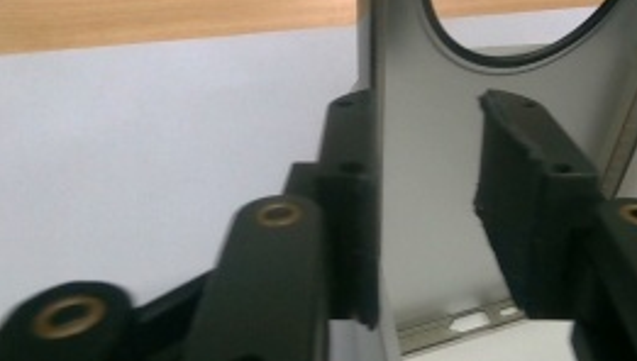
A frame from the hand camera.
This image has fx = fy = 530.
Looking at this photo, is the plate located at (428, 37) farther from the camera than the spot at pixel (428, 279)? -> No.
The spot at pixel (81, 93) — depth, in inches? A rough figure will do. -> 9 in.
Determine whether the spot at pixel (403, 130) is positioned at a distance of less than 10 in from the camera. -> Yes.
Please determine how far apart the plate located at (428, 37) and the spot at pixel (169, 176) are. Use inches. A rough figure will do. -> 5 in.
Distance of the spot at pixel (42, 113) from the lens, in inches? A rough figure will do. -> 9 in.
is the spot at pixel (111, 215) further away than 10 in from cam -> No.
does the camera sit more than 4 in from the spot at pixel (169, 176) -> Yes.
